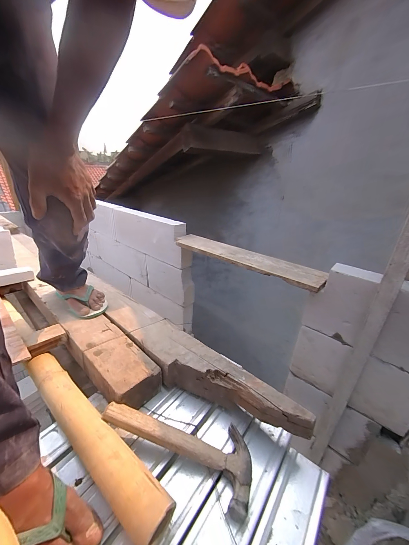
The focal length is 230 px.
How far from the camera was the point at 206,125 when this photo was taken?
1121 millimetres

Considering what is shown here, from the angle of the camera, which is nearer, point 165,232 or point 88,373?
point 88,373

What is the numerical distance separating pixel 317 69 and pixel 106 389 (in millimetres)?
1654

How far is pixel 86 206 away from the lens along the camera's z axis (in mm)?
453

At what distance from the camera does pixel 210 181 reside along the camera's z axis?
5.731 feet

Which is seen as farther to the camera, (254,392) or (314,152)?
(314,152)

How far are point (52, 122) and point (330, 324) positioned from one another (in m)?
0.75

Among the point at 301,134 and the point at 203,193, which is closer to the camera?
the point at 301,134

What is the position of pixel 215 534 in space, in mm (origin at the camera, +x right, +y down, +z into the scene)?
(16, 396, 342)

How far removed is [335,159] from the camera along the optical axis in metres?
1.13

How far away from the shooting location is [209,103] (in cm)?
103.4

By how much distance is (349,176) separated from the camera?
1047 mm

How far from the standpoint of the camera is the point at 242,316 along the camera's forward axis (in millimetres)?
1852

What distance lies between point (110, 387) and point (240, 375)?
0.28 metres

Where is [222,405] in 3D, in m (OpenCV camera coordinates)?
(0.041, 0.304, 0.517)

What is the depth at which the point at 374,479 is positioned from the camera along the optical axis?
0.65 metres

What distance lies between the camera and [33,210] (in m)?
0.41

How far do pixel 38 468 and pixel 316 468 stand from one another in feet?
1.55

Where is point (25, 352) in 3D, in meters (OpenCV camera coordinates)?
(-0.410, 0.184, 0.518)

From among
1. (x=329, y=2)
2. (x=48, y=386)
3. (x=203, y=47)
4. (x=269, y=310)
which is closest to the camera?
(x=48, y=386)

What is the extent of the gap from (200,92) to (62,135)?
895 millimetres

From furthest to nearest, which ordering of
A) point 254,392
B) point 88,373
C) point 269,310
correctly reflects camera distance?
point 269,310
point 88,373
point 254,392

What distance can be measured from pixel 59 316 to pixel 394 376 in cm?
91.7
